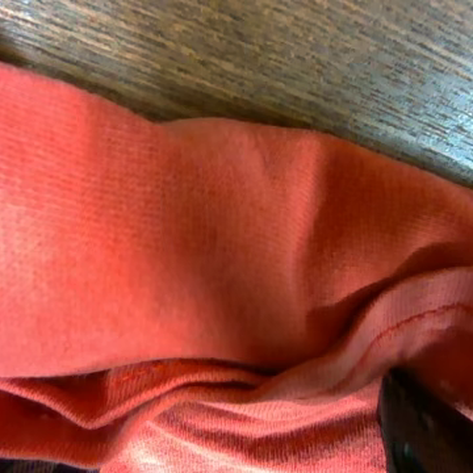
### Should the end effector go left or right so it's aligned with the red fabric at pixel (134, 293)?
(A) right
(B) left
(B) left

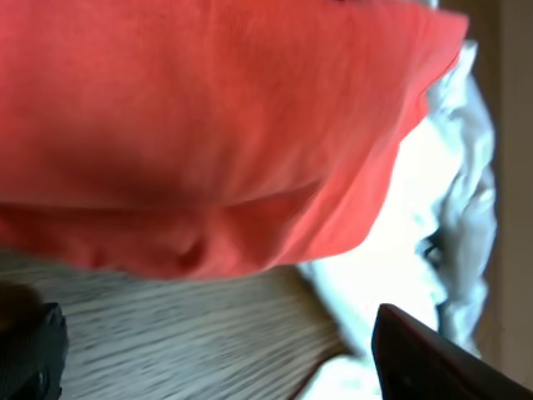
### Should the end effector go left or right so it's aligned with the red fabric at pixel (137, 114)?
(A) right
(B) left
(B) left

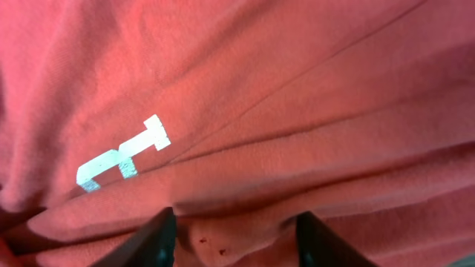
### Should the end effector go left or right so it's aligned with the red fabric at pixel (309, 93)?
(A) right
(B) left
(A) right

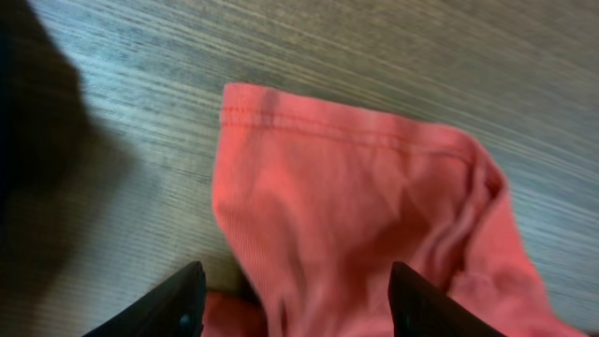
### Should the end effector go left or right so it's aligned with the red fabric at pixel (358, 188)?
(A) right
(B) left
(A) right

